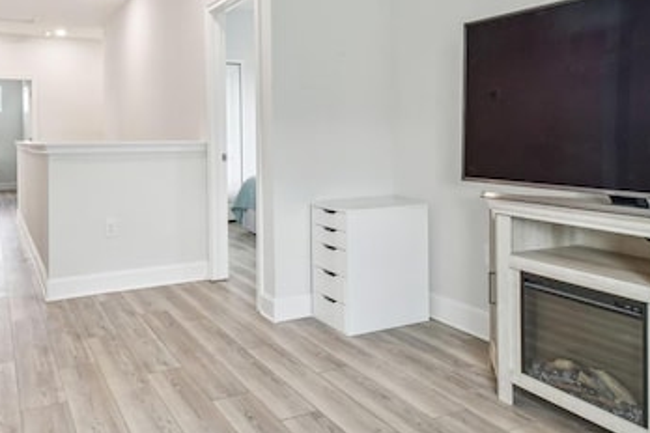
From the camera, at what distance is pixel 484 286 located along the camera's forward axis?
2.99 meters

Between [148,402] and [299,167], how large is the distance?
1.53 metres

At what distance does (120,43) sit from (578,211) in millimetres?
6125

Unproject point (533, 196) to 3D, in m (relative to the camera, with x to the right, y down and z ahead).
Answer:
(0.87, -0.09, 2.39)

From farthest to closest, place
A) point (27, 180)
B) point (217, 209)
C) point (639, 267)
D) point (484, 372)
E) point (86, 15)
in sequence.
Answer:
point (86, 15) > point (27, 180) > point (217, 209) > point (484, 372) > point (639, 267)

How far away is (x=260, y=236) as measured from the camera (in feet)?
11.1

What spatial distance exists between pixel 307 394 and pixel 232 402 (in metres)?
0.31

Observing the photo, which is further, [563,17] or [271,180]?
[271,180]

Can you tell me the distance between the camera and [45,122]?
808 centimetres

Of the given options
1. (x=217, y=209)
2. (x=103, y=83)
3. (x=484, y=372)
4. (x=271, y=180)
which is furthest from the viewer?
(x=103, y=83)

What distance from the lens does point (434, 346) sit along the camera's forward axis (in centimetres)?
294

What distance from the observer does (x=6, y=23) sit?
275 inches

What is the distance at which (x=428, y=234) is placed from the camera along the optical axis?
327 cm

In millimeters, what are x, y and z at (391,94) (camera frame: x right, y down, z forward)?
(413, -788, 3448)

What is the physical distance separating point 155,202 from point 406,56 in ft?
6.63

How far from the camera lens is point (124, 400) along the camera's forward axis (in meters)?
2.29

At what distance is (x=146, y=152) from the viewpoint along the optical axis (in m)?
3.83

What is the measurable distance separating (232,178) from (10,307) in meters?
3.60

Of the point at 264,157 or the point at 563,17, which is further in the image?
the point at 264,157

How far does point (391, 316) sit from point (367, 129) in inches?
44.5

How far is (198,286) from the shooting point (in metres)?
3.95

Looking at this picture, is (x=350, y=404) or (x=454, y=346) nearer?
(x=350, y=404)

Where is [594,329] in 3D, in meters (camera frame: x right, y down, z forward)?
(0.93, 0.38, 2.02)
